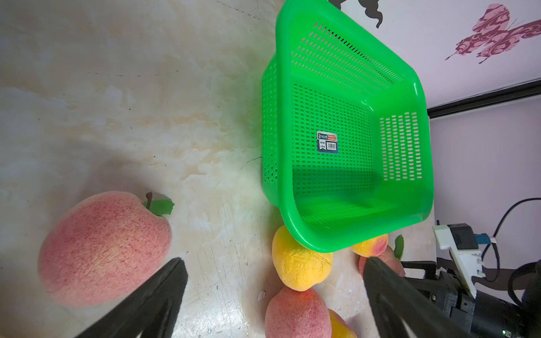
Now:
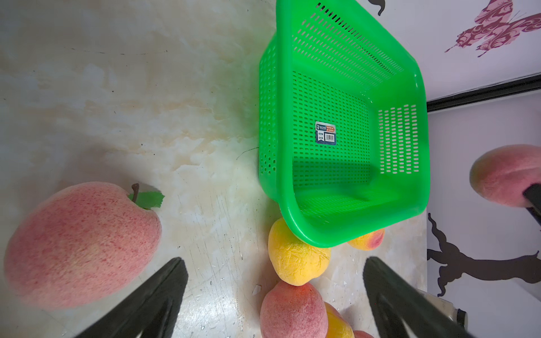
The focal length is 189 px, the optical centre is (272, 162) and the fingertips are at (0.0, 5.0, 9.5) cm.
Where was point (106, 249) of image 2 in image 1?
[125, 251]
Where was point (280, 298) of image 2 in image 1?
[284, 304]
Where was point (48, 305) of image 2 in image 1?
[74, 301]
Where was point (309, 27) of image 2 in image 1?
[308, 44]
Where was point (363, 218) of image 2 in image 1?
[365, 224]
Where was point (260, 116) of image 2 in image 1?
[263, 127]
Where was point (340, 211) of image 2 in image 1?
[341, 218]
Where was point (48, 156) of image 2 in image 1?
[73, 169]
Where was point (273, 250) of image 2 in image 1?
[277, 255]
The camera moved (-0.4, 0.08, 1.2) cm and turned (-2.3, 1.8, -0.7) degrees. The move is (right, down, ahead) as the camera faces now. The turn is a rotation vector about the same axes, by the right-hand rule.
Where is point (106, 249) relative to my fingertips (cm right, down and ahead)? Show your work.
Match in image 1: (125, 251)
Lens distortion: small, but non-square pixels can throw off triangulation
Depth ≈ 10.9 cm
Right of the camera ≈ -9.6 cm
Down from the camera ≈ 4.7 cm
From the fingertips = (right, down, depth) - fingertips = (-9.6, 4.7, 10.9) - (0.0, 5.0, 9.5) = (-9.6, -0.3, 1.4) cm
Between the fingers? no
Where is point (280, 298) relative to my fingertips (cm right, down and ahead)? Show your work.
Match in image 1: (284, 304)
Lens distortion: small
Without the rotation = (284, 304) rotated by (2.3, -1.8, 0.7) degrees = (276, 292)
Parallax in y = 292 - 298 = -6 px, too small to triangulate
Depth ≈ 21.7 cm
Right of the camera ≈ 0.9 cm
Down from the camera ≈ 14.6 cm
From the fingertips = (right, down, depth) - fingertips = (0.9, 14.6, 21.7) - (0.0, 5.0, 9.5) = (0.9, 9.6, 12.2) cm
Between the fingers? no
